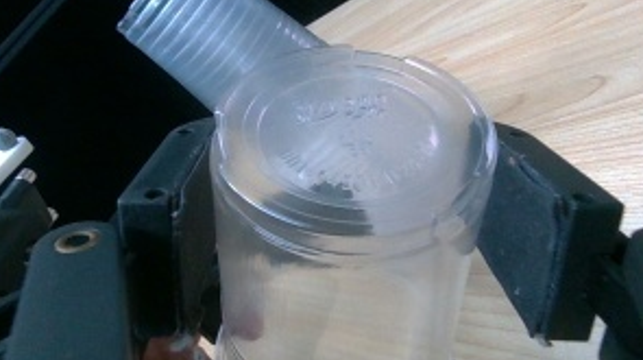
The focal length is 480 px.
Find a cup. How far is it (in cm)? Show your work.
Location: (354, 140)
Opposite edges: (216, 221), (478, 221)
Apparent size = 478 - 216 = 262 px
Real size: about 4.6 cm
Depth = focal length * real size / apparent size = 480 * 4.6 / 262 = 8.4 cm
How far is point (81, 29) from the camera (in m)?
1.127
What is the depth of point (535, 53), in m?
0.276
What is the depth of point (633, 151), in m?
0.194
